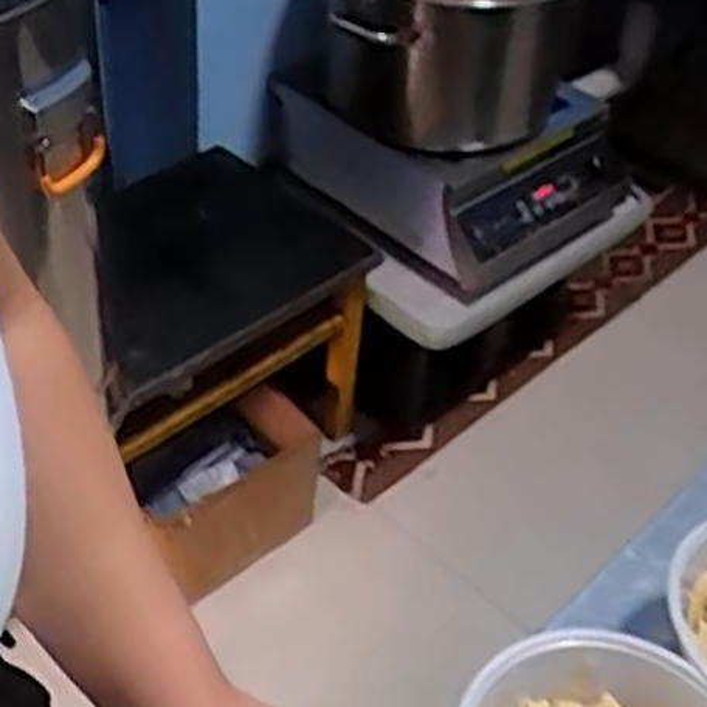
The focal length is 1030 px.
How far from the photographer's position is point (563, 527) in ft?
5.718

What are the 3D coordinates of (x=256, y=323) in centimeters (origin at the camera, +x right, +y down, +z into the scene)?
(-13.2, -4.1, 139.3)

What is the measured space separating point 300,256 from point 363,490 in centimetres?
41.5

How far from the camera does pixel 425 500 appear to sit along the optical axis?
1740 millimetres

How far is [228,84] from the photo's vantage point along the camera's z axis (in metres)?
1.578

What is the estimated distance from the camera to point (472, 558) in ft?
5.551

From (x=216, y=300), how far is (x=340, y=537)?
0.469 meters

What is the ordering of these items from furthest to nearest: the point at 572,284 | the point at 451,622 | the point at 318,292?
the point at 572,284 > the point at 451,622 > the point at 318,292

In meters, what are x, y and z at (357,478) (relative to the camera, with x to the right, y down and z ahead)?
(0.006, 0.206, 1.698)

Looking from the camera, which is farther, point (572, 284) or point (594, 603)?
point (572, 284)

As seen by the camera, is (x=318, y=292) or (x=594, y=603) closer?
(x=594, y=603)

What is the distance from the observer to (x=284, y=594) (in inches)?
64.92

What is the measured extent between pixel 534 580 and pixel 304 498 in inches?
16.05

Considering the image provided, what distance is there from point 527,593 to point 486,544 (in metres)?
0.108

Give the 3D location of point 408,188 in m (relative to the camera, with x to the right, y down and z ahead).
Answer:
(0.080, -0.239, 1.497)

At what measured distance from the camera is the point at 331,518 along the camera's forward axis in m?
1.703

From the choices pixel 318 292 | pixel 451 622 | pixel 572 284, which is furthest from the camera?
pixel 572 284

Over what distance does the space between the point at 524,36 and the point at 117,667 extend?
1254mm

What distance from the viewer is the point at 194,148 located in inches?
62.52

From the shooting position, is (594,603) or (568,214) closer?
(594,603)

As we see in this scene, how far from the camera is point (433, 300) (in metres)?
1.516

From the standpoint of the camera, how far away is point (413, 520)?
1708mm

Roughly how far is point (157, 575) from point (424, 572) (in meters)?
1.240
